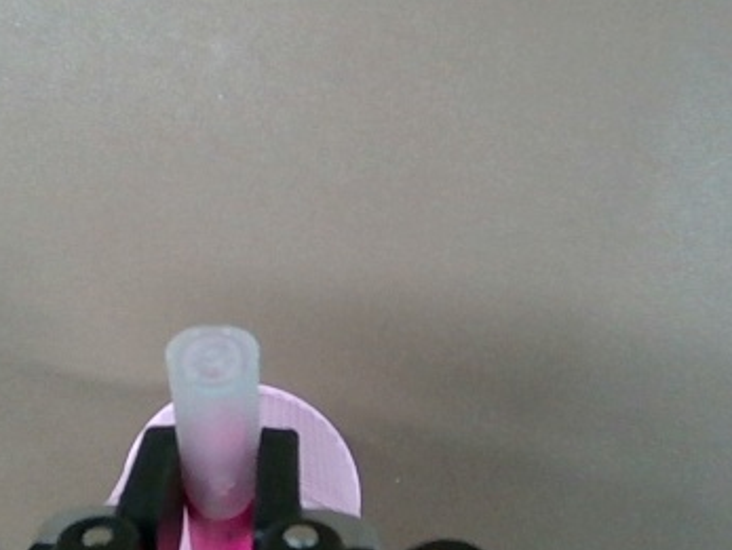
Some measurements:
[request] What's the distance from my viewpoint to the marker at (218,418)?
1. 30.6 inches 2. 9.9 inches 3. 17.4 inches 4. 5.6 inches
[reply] 4
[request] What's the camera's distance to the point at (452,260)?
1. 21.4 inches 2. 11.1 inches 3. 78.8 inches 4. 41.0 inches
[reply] 2
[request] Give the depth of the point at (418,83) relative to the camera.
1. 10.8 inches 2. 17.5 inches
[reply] 1
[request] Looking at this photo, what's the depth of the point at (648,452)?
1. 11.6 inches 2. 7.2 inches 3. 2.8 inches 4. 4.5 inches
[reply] 1
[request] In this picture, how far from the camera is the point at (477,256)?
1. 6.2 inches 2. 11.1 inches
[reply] 2
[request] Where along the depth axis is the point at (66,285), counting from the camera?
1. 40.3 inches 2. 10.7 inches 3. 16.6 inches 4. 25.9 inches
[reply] 2
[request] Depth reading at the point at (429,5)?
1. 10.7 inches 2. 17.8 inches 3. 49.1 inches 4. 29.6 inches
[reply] 1
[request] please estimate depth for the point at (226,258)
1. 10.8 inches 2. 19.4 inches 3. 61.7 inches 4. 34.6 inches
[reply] 1
